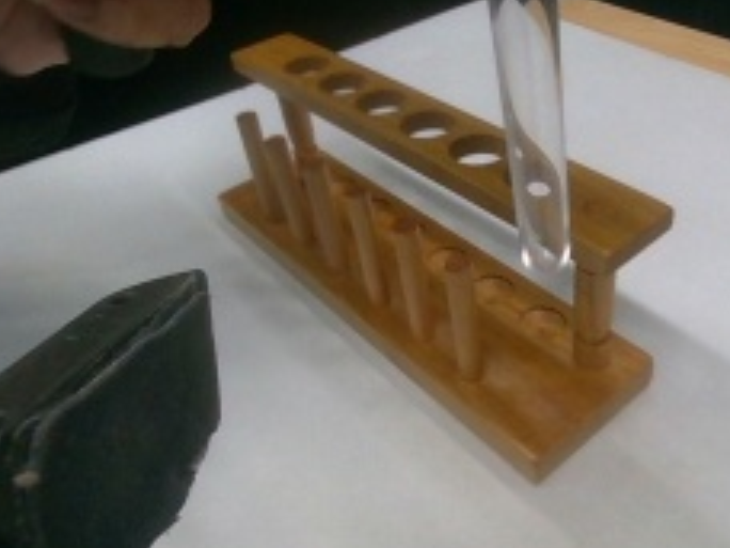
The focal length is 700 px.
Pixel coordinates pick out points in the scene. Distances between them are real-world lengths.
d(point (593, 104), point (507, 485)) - 293 millimeters
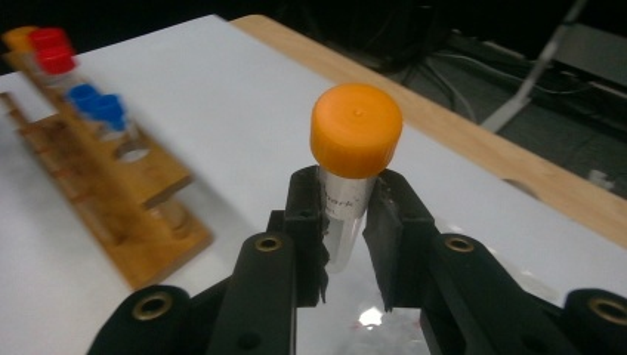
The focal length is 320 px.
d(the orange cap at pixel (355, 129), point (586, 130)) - 1849 millimeters
